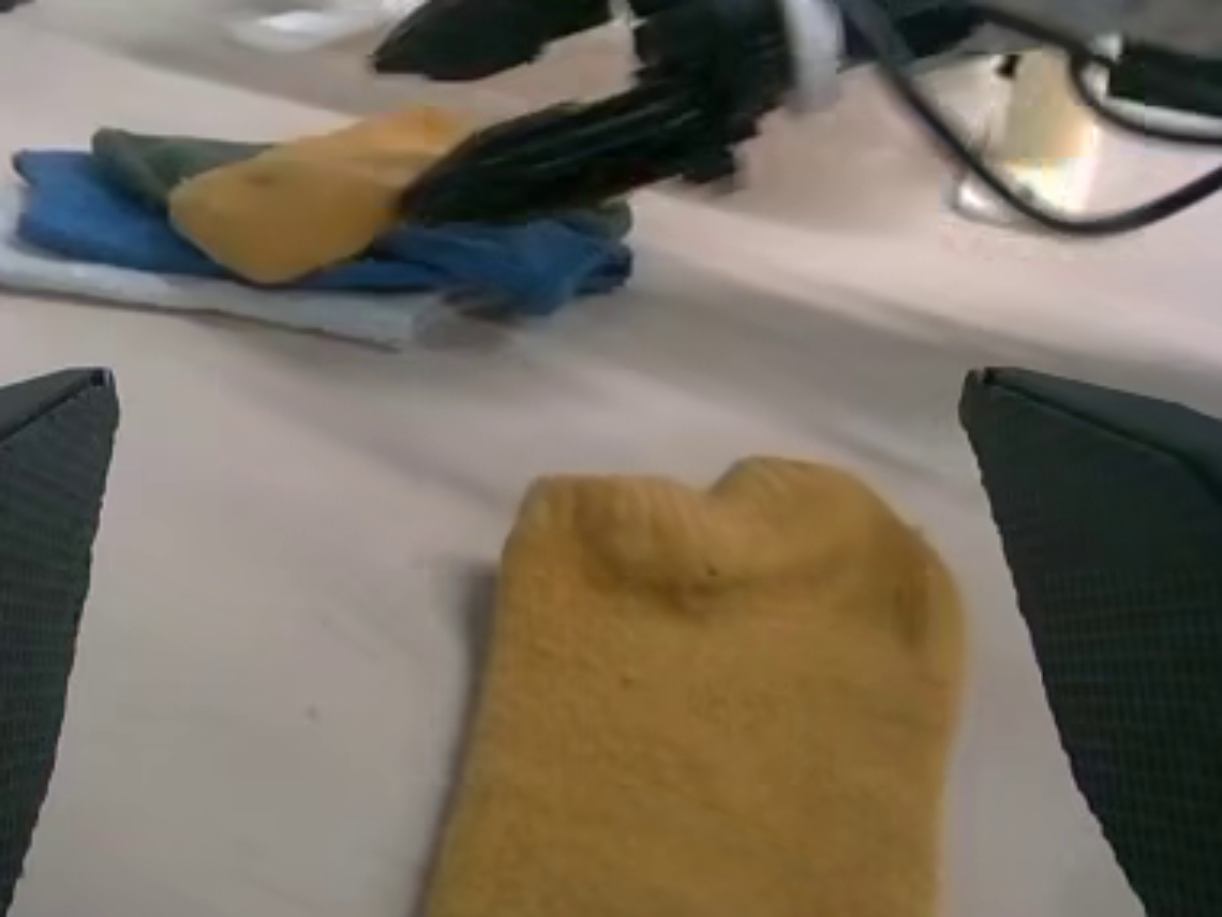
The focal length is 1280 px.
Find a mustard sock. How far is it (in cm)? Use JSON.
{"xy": [686, 883], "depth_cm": 18.8}
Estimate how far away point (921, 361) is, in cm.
37.7
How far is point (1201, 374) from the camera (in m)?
0.383
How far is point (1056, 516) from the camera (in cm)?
8.8
